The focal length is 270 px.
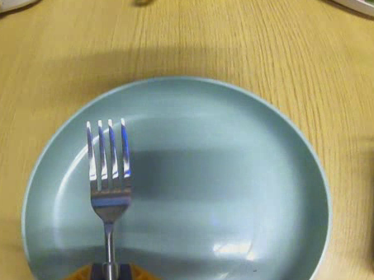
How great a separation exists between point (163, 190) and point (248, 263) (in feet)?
0.275

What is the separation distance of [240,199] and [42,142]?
171 mm

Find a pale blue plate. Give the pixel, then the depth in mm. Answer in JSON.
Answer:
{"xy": [240, 185], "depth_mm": 183}

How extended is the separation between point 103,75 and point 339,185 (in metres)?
0.227

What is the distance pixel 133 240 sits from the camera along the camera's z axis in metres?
0.171

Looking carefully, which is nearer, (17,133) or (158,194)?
(158,194)

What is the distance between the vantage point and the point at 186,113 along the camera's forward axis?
0.660 feet

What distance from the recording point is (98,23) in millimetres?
263

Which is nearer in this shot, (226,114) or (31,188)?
(31,188)

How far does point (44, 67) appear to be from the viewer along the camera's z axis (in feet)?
0.803

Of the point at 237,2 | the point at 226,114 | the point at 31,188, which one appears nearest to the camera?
the point at 31,188

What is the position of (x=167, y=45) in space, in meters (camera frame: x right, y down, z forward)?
(-0.014, -0.103, 0.242)

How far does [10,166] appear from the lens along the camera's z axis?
0.205 metres

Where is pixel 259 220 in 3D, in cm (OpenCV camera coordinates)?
(5.2, 6.0, 17.2)

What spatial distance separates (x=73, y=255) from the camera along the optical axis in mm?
162

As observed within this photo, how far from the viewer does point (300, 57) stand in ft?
0.754

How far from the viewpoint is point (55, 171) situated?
17.5 cm

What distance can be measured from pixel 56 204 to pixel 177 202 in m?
0.088

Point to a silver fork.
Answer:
(109, 174)
